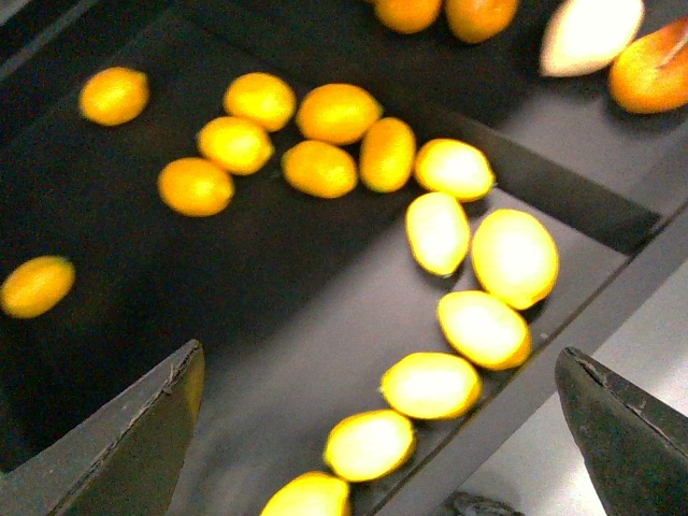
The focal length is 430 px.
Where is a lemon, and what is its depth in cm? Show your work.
Location: (514, 255)
Edge pixels: (480, 223), (549, 292)
Size in pixels = √((549 - 480)² + (292 - 223)²) = 98 px
Actual size ≈ 8.3 cm
Depth = focal length × actual size / size in pixels = 430 × 8.3 / 98 = 36.4 cm
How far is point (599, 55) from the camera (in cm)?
39.4
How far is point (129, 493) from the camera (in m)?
0.07
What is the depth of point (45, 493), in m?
0.06
